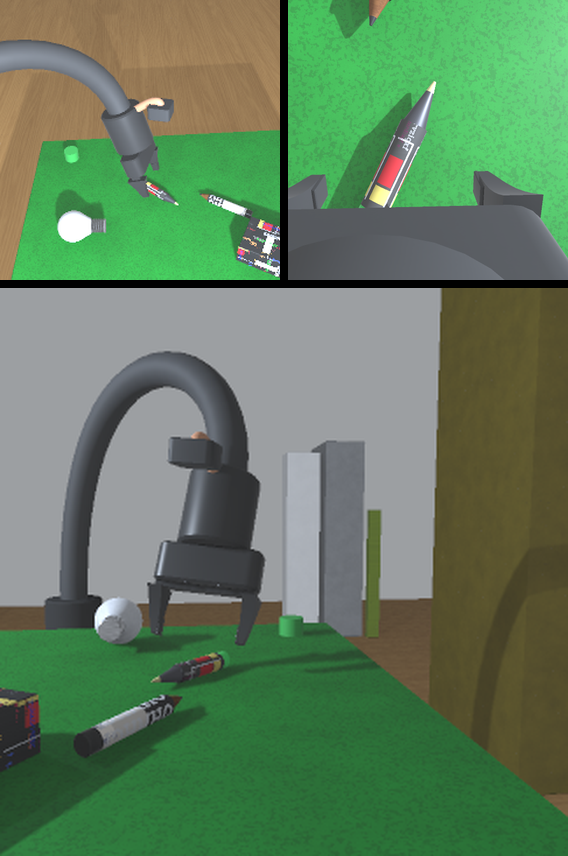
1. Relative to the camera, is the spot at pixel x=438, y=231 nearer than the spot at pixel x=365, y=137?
Yes.
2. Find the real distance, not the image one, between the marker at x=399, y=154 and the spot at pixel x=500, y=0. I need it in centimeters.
Straight line: 12.4 centimetres.
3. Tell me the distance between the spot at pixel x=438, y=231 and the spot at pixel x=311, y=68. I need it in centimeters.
approx 14.6 centimetres
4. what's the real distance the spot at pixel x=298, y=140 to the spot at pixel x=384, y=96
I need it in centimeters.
Straight line: 6.0 centimetres.
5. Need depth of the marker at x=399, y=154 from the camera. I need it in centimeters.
Around 17.8 centimetres.
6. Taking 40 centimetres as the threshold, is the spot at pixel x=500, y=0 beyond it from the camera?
No.
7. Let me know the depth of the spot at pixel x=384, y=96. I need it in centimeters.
It's 19.5 centimetres away.
